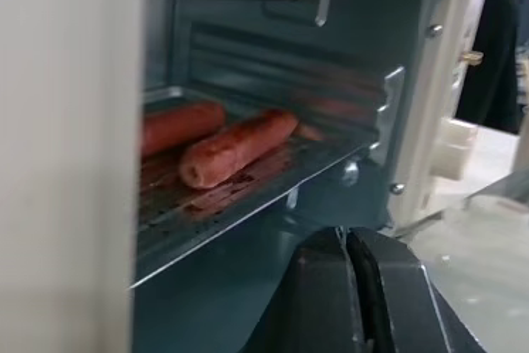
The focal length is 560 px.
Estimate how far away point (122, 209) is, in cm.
9.4
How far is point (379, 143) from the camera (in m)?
0.363
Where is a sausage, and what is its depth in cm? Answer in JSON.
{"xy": [217, 158], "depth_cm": 32.4}
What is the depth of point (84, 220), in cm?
9.5
